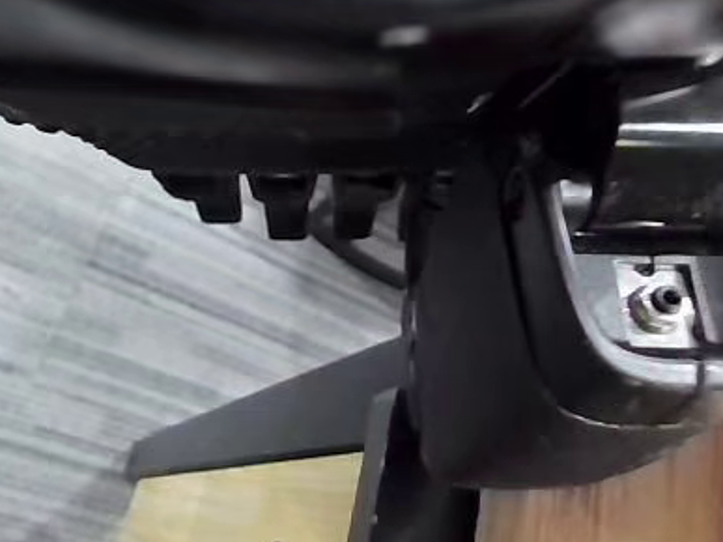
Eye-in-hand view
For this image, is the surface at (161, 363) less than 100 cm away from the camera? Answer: yes
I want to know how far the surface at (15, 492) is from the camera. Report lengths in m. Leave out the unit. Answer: 0.541
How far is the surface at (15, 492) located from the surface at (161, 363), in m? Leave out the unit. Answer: 0.207
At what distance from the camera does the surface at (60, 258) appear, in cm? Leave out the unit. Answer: 64.1
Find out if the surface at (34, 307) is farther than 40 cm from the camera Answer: yes
